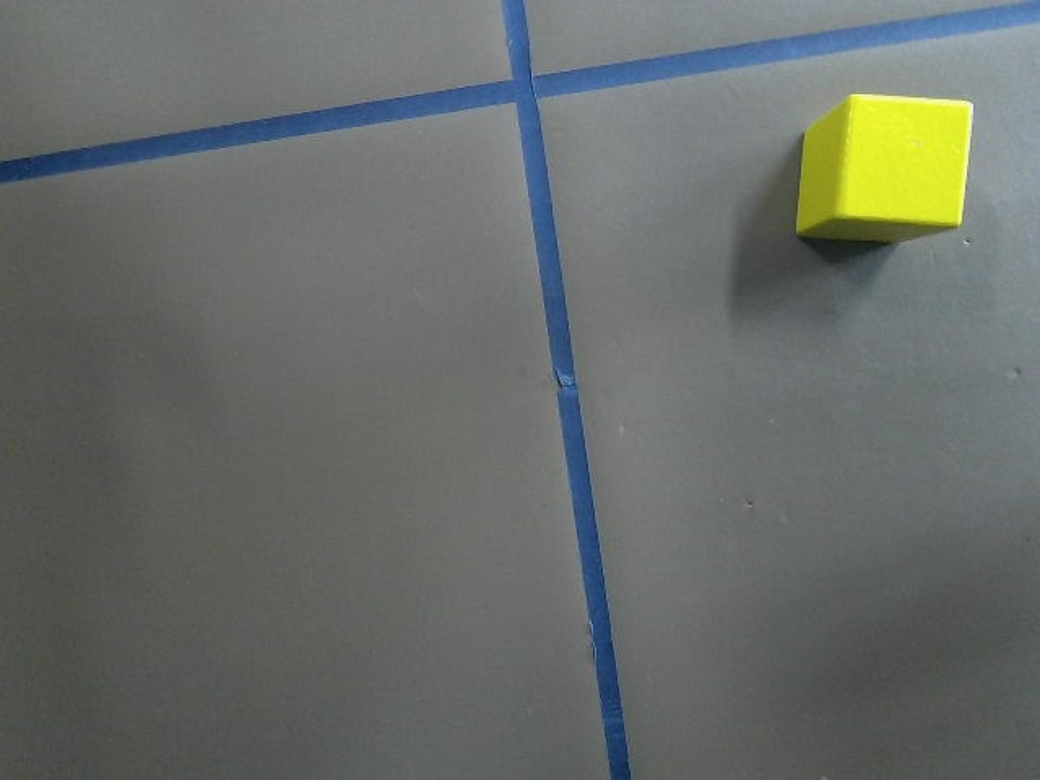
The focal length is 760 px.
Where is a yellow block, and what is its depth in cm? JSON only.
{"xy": [883, 166], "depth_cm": 29.0}
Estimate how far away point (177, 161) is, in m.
0.34
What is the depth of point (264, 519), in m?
0.36
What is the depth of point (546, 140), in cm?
33.9
